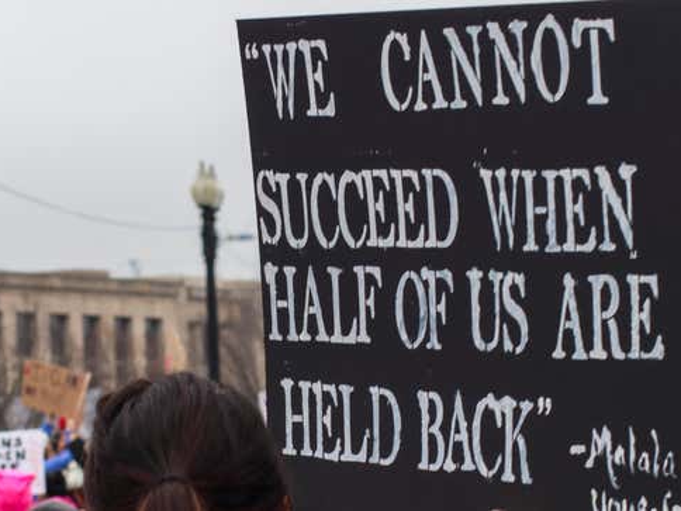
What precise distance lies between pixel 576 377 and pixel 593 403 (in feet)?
0.23

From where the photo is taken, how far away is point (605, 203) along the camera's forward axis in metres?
4.05

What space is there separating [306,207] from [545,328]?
2.21ft

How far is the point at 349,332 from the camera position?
4430 millimetres

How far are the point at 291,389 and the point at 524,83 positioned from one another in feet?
3.02

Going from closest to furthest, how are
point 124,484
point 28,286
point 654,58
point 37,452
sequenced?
point 124,484 < point 654,58 < point 37,452 < point 28,286

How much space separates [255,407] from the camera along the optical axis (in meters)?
2.97

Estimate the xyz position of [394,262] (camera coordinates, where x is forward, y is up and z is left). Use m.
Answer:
(4.36, -0.02, -0.12)

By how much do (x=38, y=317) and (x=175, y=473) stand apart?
72.5 m

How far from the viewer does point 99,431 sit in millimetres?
3044

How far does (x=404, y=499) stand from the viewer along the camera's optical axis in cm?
435

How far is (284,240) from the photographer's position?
178 inches

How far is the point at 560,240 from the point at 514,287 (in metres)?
0.15

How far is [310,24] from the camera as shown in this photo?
4.53m

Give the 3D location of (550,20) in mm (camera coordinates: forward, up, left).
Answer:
(4125, 499, -447)

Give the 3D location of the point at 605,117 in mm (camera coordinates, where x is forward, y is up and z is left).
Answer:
(4066, 289, -556)

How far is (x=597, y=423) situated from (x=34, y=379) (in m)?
18.9

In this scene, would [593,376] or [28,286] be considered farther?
[28,286]

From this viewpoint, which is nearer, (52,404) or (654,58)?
(654,58)

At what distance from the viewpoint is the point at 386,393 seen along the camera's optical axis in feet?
14.3

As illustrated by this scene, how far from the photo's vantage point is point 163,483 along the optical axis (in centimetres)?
287

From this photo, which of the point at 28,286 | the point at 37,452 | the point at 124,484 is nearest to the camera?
the point at 124,484

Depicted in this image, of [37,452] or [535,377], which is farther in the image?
[37,452]
